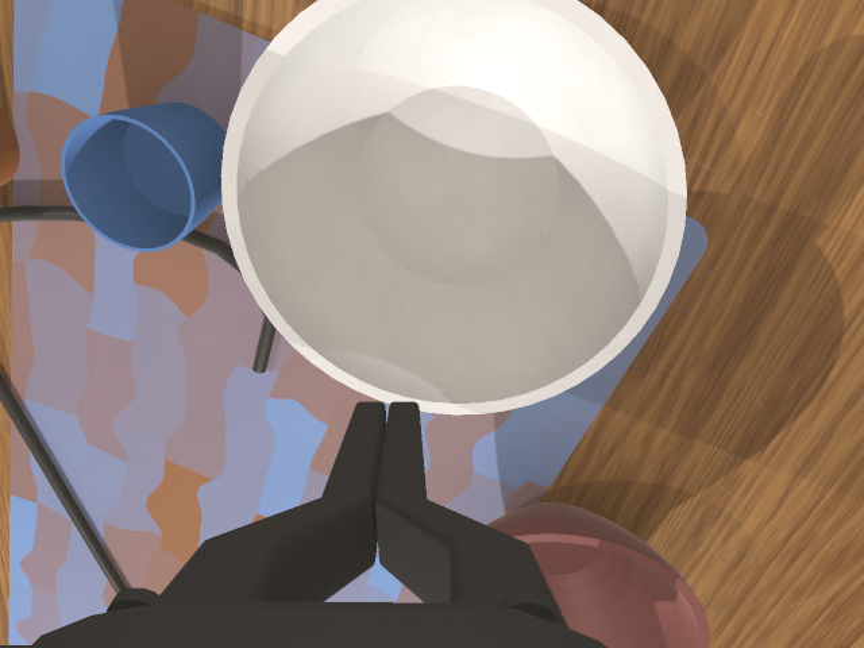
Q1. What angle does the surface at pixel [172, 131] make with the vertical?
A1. 2 degrees

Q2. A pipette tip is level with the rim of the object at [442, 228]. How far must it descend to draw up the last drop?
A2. 3.7 cm

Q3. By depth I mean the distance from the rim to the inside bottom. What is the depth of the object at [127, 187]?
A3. 3.0 cm

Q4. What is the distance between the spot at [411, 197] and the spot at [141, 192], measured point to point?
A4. 10.3 cm

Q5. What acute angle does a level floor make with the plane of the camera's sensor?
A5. 30 degrees

